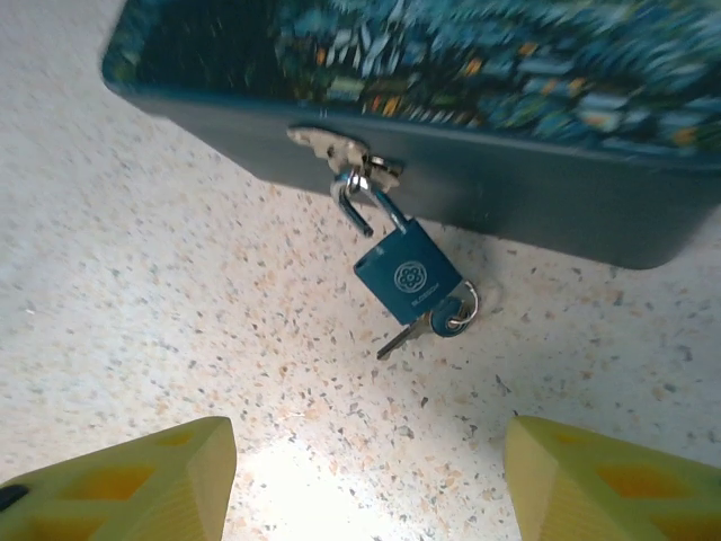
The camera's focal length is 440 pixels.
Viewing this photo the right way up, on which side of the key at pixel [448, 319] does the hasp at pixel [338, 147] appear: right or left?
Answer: left
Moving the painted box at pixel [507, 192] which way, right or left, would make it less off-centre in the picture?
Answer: left
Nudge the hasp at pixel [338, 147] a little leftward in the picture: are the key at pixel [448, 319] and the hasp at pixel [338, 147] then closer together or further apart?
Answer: further apart
